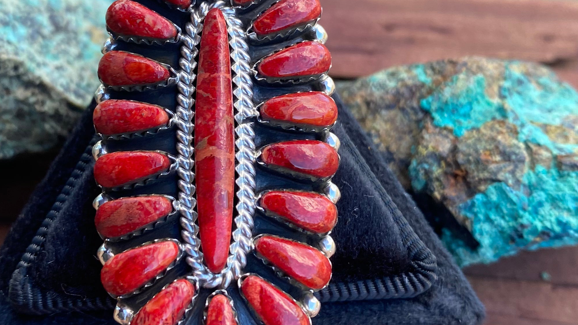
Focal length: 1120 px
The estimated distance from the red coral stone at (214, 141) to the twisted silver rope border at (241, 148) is 0.3 centimeters.
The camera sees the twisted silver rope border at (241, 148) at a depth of 11.9 centimeters.
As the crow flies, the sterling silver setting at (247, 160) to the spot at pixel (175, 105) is 1.0 centimeters.
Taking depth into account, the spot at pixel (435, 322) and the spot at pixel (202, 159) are 3.3 centimeters apart.
